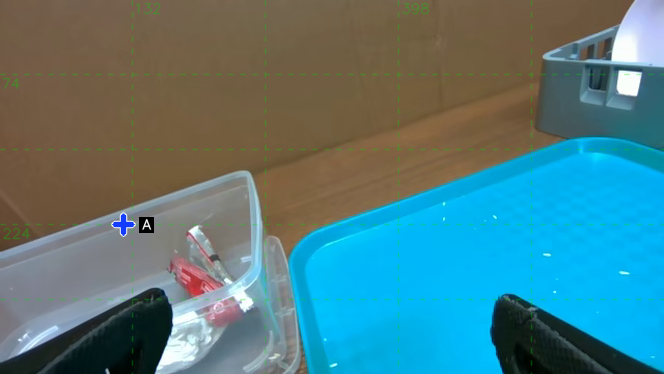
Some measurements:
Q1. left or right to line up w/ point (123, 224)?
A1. left

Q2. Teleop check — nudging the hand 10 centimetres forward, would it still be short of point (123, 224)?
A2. yes

